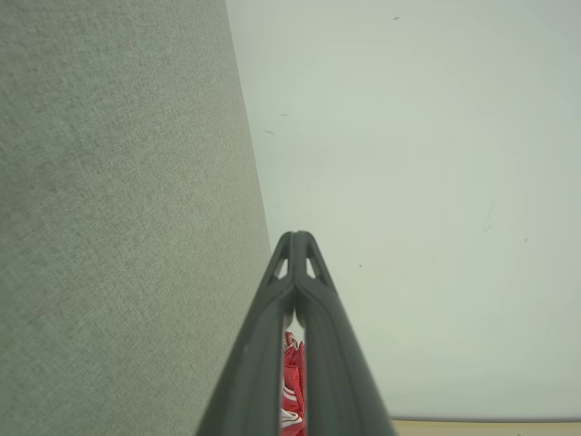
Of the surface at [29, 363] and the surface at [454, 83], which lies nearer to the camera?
surface at [29, 363]

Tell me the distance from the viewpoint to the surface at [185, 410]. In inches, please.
9.5

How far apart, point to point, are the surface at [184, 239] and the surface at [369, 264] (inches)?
23.2

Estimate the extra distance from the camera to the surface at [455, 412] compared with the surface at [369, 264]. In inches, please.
6.4

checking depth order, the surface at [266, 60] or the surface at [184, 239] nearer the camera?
surface at [184, 239]

